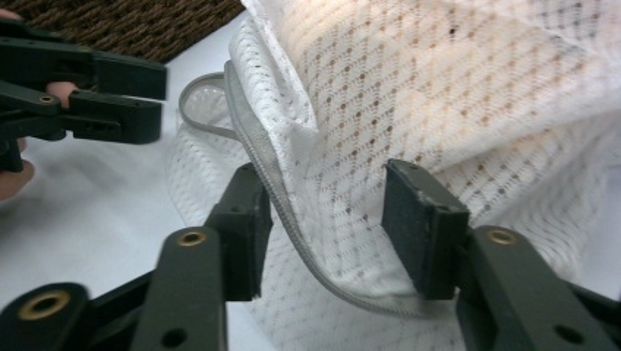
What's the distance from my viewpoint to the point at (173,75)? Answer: Depth: 30.3 centimetres.
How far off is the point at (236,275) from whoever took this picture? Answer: Somewhere near 7.5 centimetres.
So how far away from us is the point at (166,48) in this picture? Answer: About 31.1 centimetres.
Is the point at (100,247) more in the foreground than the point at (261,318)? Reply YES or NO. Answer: NO
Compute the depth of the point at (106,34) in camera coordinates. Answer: Its depth is about 26.7 centimetres.
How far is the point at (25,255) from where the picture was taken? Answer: 19.1 centimetres, roughly.
